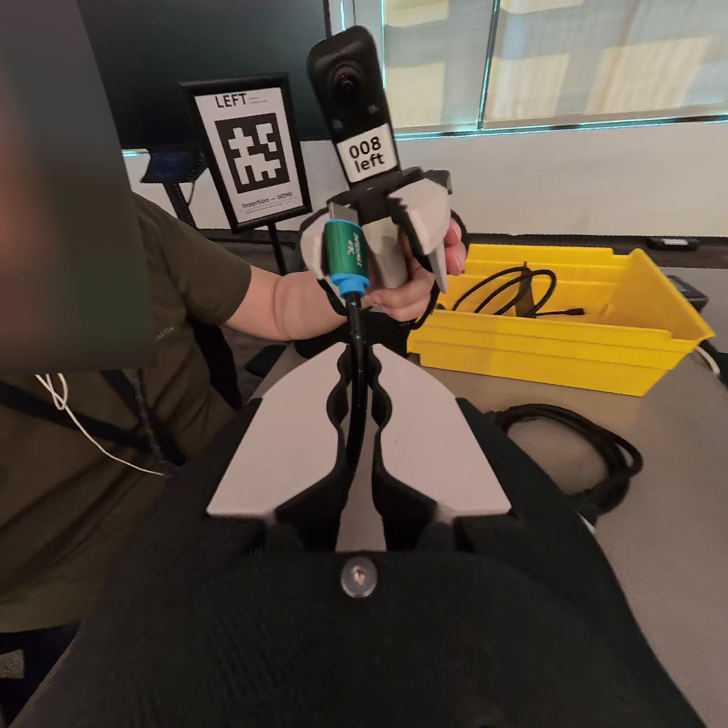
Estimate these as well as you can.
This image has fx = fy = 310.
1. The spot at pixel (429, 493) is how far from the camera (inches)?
The depth is 2.7 in.
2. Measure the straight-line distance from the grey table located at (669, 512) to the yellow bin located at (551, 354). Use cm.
Best guess: 17.4 cm.
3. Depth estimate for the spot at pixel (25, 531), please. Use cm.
Maybe 26.6 cm.
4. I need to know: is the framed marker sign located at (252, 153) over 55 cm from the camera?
Yes.
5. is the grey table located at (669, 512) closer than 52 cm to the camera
Yes.
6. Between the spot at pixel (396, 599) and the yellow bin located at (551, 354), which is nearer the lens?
The spot at pixel (396, 599).
